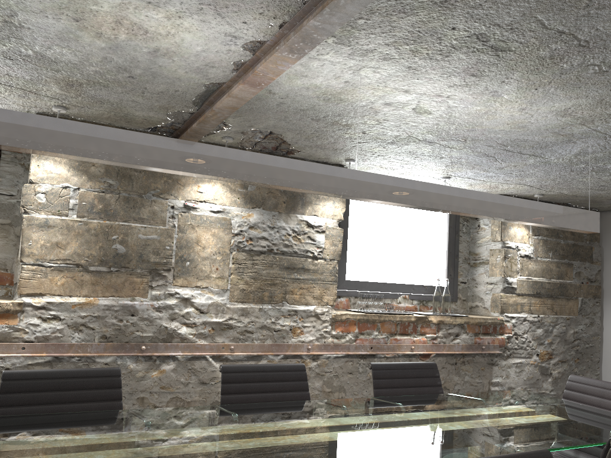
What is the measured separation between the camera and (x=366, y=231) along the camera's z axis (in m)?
4.45

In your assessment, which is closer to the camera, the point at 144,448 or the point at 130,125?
the point at 144,448

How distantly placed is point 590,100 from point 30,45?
238cm

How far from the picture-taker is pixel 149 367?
3218 mm

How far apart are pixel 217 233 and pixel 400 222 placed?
71.4 inches

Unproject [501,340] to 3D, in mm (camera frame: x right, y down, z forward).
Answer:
(1667, 951, 4499)

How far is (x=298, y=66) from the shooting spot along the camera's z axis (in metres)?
2.17

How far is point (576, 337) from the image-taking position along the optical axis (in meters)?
4.93

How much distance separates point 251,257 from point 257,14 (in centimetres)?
202

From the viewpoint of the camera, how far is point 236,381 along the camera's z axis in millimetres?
2633

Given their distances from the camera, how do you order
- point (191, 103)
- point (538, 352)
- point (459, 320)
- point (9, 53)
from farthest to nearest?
1. point (538, 352)
2. point (459, 320)
3. point (191, 103)
4. point (9, 53)

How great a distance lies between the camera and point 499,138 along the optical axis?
9.84 feet

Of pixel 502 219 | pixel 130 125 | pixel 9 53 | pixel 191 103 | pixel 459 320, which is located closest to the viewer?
pixel 9 53

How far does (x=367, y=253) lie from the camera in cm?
444

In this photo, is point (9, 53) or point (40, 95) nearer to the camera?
point (9, 53)

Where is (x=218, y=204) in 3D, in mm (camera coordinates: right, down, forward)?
(-572, -163, 3485)

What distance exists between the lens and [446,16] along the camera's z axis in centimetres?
171

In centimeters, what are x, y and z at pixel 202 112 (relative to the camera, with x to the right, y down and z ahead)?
(-55, -62, 283)

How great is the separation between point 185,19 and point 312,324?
2.39 metres

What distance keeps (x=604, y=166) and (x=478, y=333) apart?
1.66 metres

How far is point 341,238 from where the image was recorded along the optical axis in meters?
3.87

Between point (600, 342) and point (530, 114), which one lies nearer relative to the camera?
point (530, 114)

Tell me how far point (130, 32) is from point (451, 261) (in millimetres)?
3614
